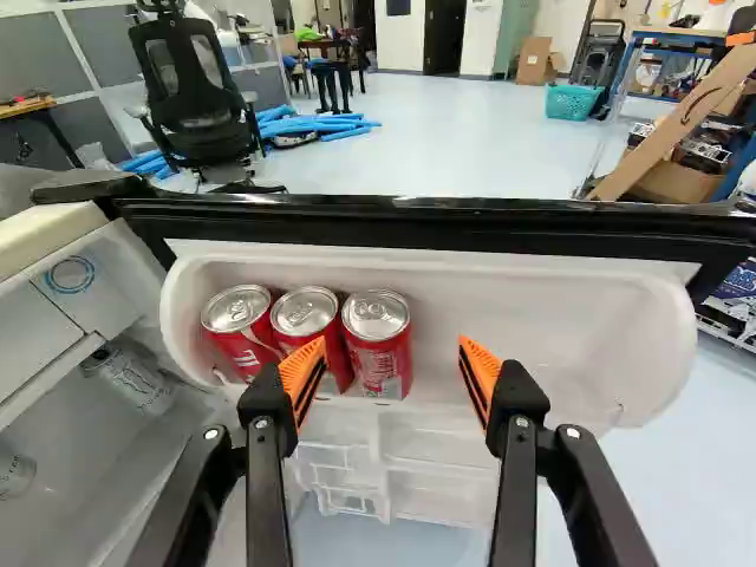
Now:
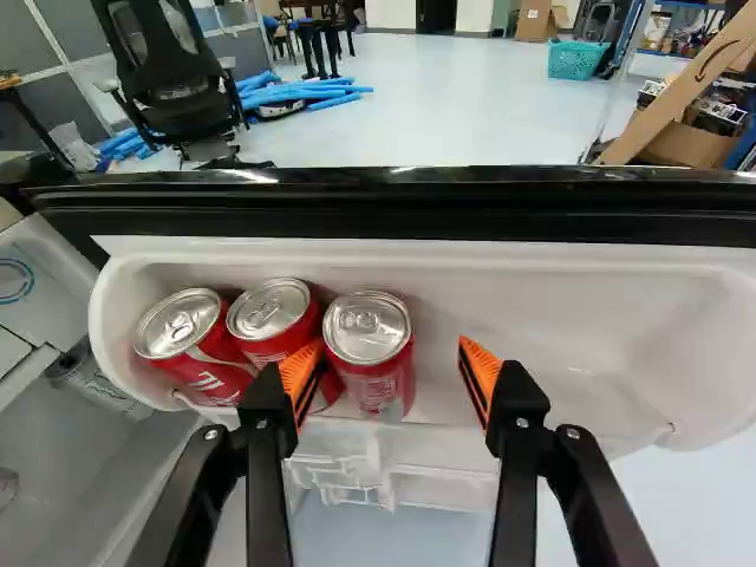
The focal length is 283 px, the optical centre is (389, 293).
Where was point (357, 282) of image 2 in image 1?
[371, 283]
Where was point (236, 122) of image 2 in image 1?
[253, 149]
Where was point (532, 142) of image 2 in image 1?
[529, 176]
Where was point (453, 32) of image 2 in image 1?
[457, 74]
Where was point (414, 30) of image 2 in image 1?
[421, 71]
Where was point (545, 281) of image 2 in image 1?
[514, 285]
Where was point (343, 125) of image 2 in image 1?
[352, 155]
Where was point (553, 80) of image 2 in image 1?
[550, 120]
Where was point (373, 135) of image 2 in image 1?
[380, 165]
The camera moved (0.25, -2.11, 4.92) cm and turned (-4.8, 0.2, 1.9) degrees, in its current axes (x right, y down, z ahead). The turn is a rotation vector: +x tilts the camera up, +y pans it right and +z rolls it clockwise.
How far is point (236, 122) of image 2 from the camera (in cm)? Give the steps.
In image 1: (253, 149)
Lens distortion: small
Corrected for the turn = (253, 149) rotated by (4.8, -0.2, -1.9) degrees = (240, 122)
Shift in x = 240 - 236 = 4 px, too small to triangulate
Depth by eye ≈ 163.9 cm
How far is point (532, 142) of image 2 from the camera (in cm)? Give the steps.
In image 1: (529, 176)
Lens distortion: small
Corrected for the turn = (529, 176) rotated by (4.8, -0.2, -1.9) degrees = (529, 143)
Shift in x = 529 - 532 = -3 px, too small to triangulate
Depth by eye ≈ 205.9 cm
